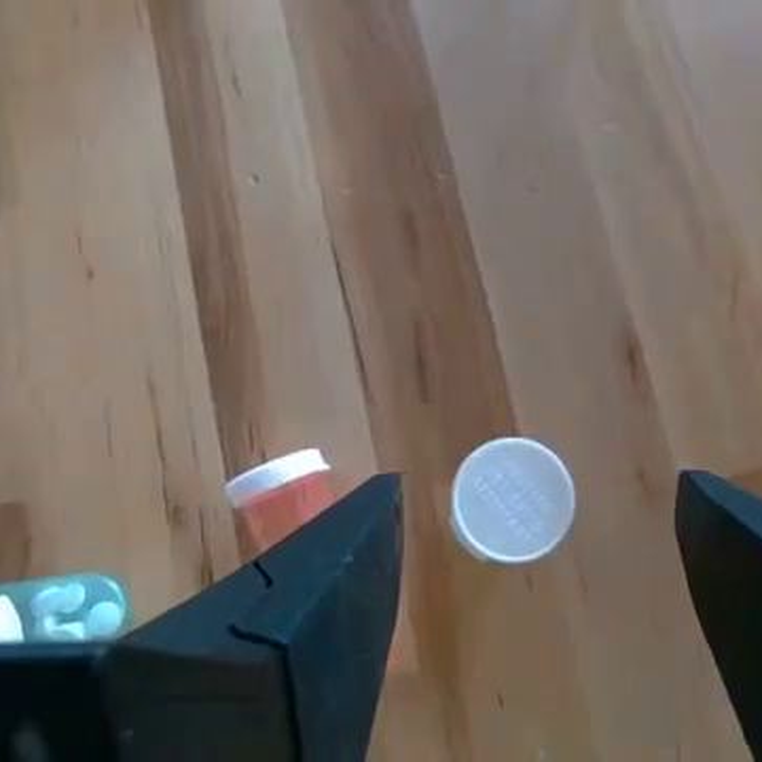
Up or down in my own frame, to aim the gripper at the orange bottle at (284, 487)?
down

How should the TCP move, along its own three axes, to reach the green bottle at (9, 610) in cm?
10.9 cm left / 3.8 cm down / 1.9 cm forward

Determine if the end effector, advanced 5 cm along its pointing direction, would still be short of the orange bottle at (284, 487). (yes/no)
yes

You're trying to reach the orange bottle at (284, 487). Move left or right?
left

